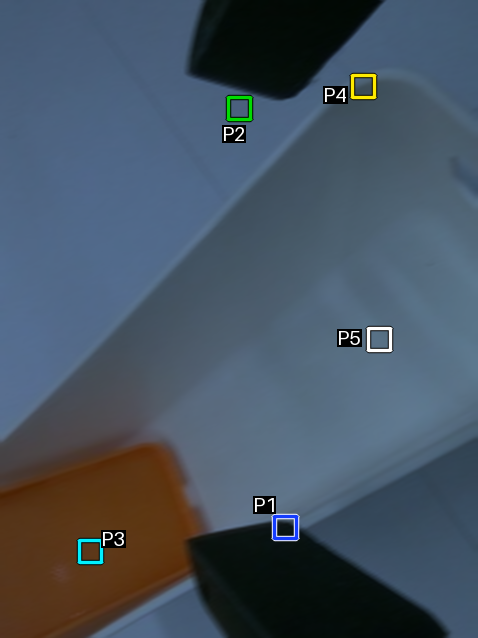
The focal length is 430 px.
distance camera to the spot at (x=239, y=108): 26.3 cm.
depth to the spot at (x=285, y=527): 8.6 cm.
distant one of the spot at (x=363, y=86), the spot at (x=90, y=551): The spot at (x=90, y=551).
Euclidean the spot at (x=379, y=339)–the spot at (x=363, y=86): 11.2 cm.
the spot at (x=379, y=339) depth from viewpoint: 20.0 cm.
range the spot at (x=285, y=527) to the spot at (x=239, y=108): 24.4 cm.
